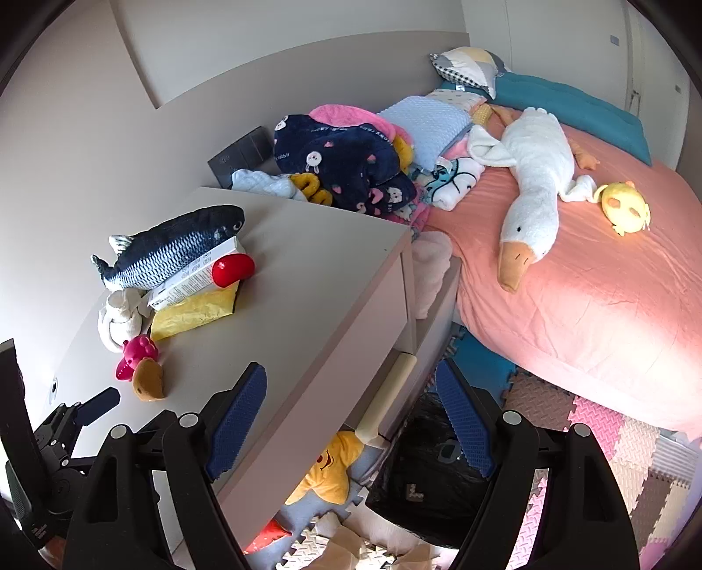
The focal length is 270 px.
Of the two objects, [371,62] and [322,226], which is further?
[371,62]

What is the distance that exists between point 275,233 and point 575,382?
953 mm

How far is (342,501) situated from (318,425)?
696mm

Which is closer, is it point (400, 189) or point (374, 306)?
point (374, 306)

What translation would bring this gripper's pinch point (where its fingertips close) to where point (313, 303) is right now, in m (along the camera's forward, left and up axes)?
(0.113, 0.035, 0.029)

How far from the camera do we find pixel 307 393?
20.9 centimetres

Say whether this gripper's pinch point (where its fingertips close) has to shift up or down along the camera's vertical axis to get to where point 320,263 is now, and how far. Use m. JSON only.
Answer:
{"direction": "up", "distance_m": 0.068}

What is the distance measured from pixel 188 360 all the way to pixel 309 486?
2.312 ft

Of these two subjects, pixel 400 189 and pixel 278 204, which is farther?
pixel 400 189

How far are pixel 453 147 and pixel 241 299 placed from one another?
757 millimetres

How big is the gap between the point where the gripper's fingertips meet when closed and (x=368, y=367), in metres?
0.20

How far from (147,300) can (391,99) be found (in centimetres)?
114.3

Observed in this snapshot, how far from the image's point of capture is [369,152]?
0.45 metres

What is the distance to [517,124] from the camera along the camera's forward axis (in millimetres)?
650

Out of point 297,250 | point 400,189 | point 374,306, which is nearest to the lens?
point 374,306

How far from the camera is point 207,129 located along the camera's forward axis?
0.45m

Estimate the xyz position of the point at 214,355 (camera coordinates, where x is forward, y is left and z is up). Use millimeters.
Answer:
(233, 132, -59)

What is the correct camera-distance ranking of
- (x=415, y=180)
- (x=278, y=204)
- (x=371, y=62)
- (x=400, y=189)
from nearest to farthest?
(x=278, y=204) → (x=400, y=189) → (x=415, y=180) → (x=371, y=62)

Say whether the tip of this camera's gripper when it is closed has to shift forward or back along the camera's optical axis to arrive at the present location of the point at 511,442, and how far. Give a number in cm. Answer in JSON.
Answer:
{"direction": "back", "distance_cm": 6.9}

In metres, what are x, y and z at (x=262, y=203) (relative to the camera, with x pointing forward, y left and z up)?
(0.368, 0.131, 0.135)

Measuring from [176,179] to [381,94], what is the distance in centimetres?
85.1

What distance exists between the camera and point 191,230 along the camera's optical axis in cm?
26.1

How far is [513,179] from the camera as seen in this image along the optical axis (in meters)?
0.69

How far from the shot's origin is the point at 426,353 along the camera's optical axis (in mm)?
634

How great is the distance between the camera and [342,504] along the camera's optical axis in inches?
27.35

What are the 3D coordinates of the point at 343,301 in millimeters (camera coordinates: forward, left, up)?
(235, 6, -6)

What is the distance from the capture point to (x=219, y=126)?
18.63 inches
